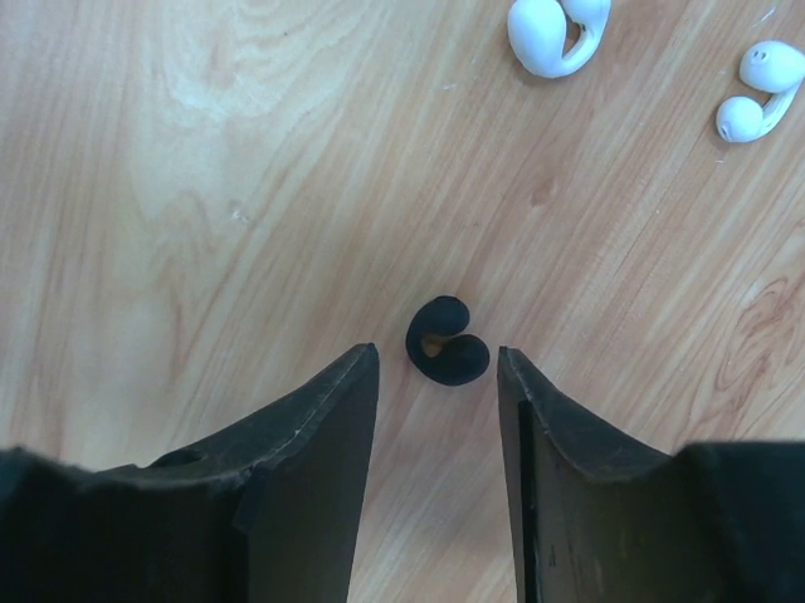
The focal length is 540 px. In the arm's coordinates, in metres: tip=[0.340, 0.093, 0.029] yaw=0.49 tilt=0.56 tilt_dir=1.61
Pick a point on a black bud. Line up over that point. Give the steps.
Black bud: at (463, 362)
Spot straight below the gripper: (423, 338)
Offset right in the image ≈ 0.011 m
Offset up in the image ≈ -0.009 m
Image right, in the arm's axes = (cos(yaw), sin(yaw)) = (cos(0.49), sin(0.49)) = (0.882, 0.471)
Image up, in the arm's axes = (-sin(yaw), cos(yaw)) = (-0.471, 0.882)
Move = offset right · image right + offset up · image up = 0.011 · (0.882, 0.471) + (-0.009) · (-0.471, 0.882) = (0.014, -0.003) m
Goal = tip + move = (0.340, 0.093) + (0.014, -0.003) = (0.354, 0.090) m
Length of the move = √(0.014² + (-0.003)²) = 0.014 m
Lined up before moving (within 0.02 m)? 0.014 < 0.02, so yes
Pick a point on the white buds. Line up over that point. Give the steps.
White buds: at (760, 86)
Spot straight below the gripper: (423, 338)
Offset right in the image ≈ 0.097 m
Offset up in the image ≈ 0.071 m
Image right, in the arm's axes = (cos(yaw), sin(yaw)) = (cos(0.49), sin(0.49)) = (0.882, 0.471)
Image up, in the arm's axes = (-sin(yaw), cos(yaw)) = (-0.471, 0.882)
Move = offset right · image right + offset up · image up = 0.097 · (0.882, 0.471) + 0.071 · (-0.471, 0.882) = (0.052, 0.108) m
Goal = tip + move = (0.340, 0.093) + (0.052, 0.108) = (0.392, 0.201) m
Length of the move = √(0.052² + 0.108²) = 0.120 m
Lined up before moving (within 0.02 m)? 0.120 ≥ 0.02, so no
